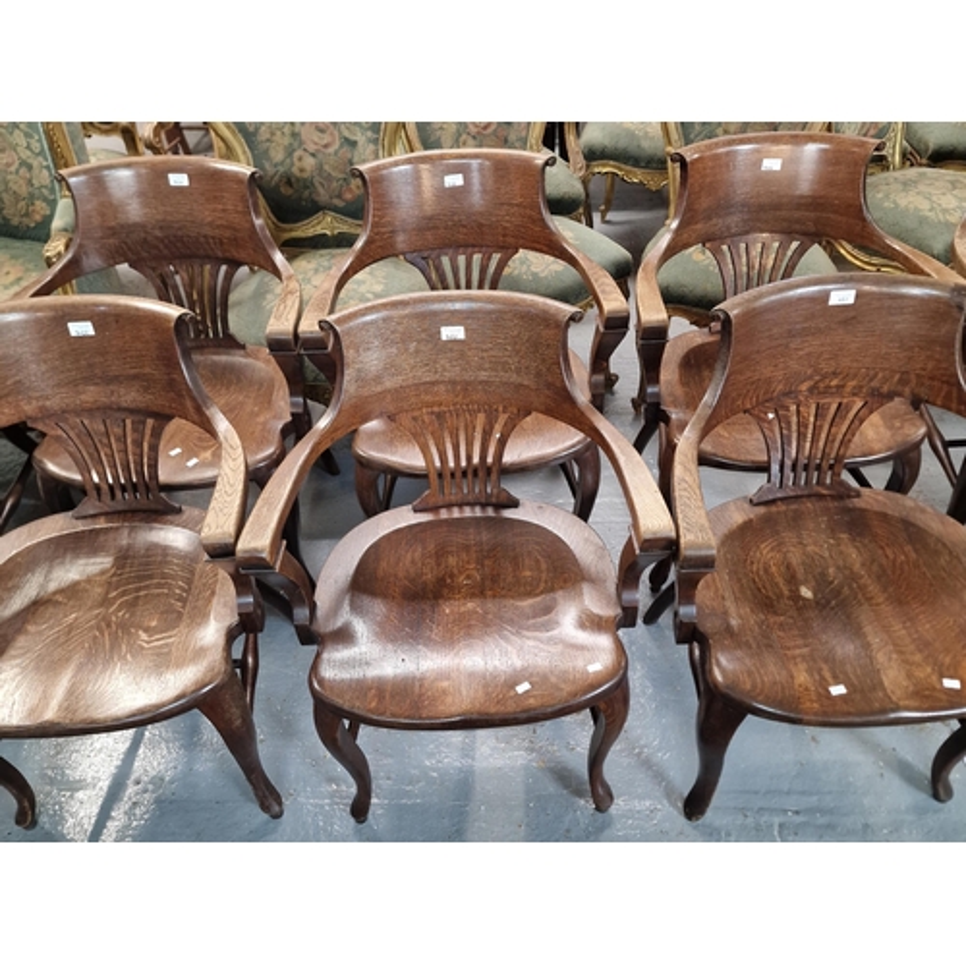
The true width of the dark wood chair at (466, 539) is 0.7 m.
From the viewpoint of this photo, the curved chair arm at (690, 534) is 1.6 m away.
